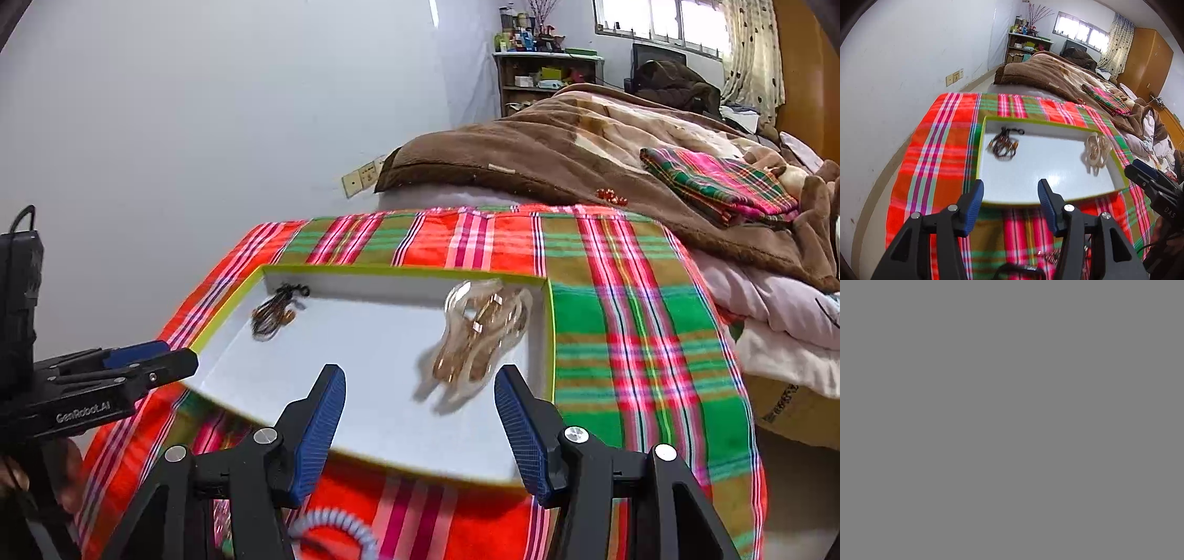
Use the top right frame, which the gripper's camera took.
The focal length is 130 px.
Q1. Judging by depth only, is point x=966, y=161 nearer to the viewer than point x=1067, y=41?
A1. Yes

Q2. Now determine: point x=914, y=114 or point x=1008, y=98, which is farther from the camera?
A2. Point x=914, y=114

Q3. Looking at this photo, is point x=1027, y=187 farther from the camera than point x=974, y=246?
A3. Yes

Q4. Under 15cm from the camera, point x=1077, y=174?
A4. No

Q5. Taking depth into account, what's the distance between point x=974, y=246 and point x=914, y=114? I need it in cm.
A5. Around 88.7cm

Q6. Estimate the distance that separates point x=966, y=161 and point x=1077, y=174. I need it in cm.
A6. Around 19.2cm

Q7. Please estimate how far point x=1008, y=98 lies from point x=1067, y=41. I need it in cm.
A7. Around 245.2cm

